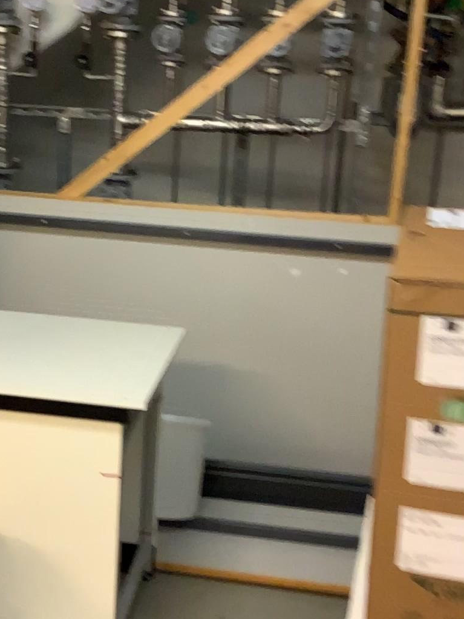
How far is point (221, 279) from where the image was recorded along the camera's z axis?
129 inches

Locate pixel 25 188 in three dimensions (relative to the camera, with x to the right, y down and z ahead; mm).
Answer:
(-791, -462, 3654)

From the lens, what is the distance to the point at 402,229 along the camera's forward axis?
5.44ft

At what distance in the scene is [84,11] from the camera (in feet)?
11.9

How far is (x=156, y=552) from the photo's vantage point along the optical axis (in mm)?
2917

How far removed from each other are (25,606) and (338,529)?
3.79 feet

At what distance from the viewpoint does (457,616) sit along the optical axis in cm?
146

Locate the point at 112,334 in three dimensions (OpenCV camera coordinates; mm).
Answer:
(-332, 69, 2657)

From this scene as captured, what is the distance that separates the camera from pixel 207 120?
387 centimetres

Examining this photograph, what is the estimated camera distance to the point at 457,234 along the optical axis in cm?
164

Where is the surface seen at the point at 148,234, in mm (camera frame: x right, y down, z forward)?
(-284, -255, 3264)

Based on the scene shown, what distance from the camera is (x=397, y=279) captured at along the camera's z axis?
1434 mm

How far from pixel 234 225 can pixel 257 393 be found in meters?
0.59

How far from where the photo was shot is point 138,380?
89.6 inches

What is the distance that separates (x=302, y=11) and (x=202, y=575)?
5.78 feet
